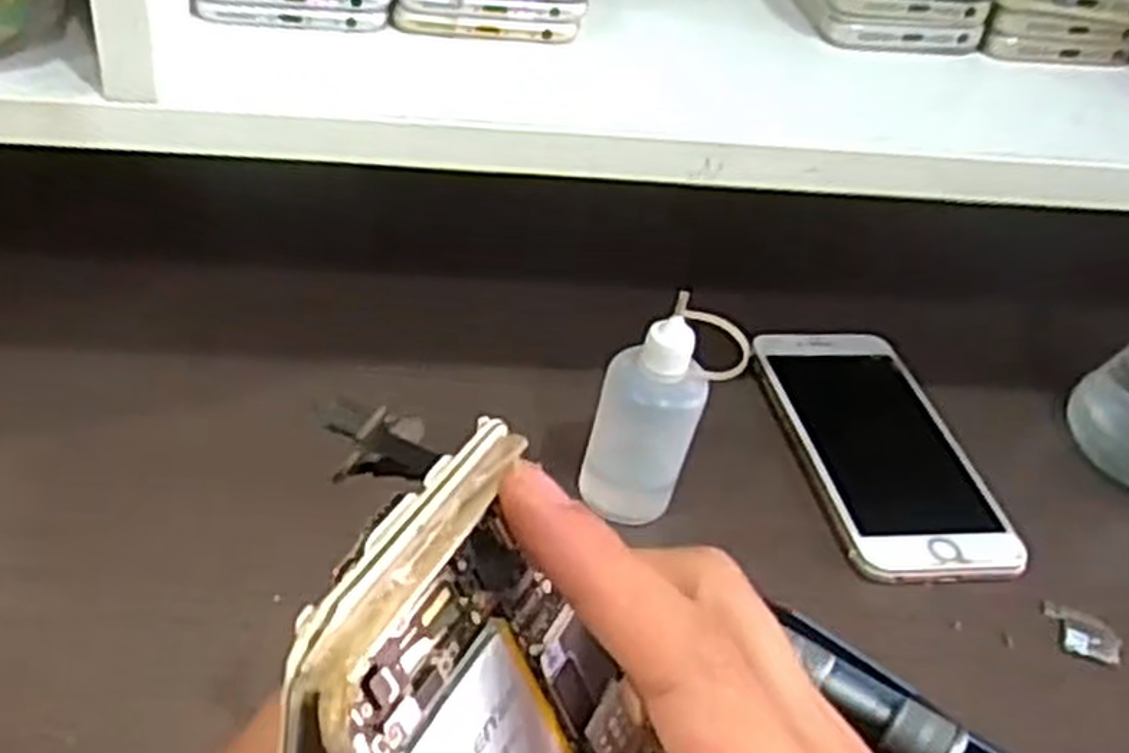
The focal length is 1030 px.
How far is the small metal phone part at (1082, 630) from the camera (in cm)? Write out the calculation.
Endpoints: (1042, 614), (1122, 641)
Actual size: about 3.0 cm
Size in the image = sqrt((1122 - 1042)^2 + (641 - 614)^2) = 84 px
Distance from the camera = focal length * actual size / size in the image = 1030 * 3.0 / 84 = 36.8 cm
